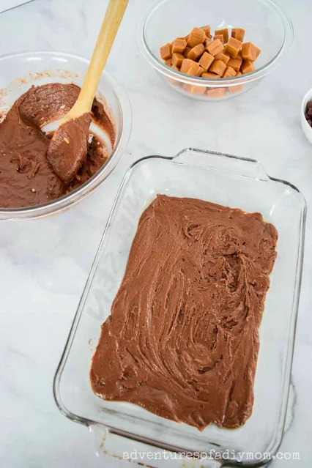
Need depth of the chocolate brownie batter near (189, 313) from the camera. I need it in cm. 70.7 centimetres.
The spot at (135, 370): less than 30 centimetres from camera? No.
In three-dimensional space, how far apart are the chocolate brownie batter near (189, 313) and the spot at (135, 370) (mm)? 88 millimetres.
